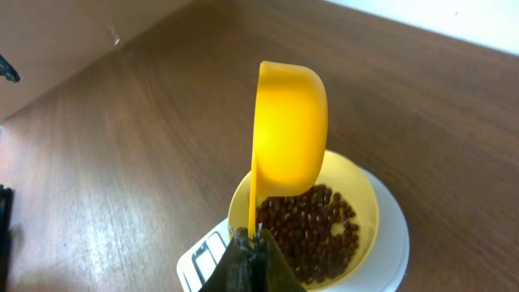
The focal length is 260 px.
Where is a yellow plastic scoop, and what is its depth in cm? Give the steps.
Location: (290, 116)
Edge pixels: (253, 148), (323, 153)
Apparent span = √((323 - 253)² + (153 - 148)²) = 70 px
Actual span ≈ 2.9 cm
Depth = focal length · actual span / apparent span = 260 · 2.9 / 70 = 10.8 cm
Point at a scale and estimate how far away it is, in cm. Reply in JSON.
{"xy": [379, 276], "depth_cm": 20.5}
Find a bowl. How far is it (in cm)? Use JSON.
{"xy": [341, 174], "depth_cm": 23.3}
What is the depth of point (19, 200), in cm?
48.5
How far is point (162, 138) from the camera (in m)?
0.459
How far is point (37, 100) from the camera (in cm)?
74.8
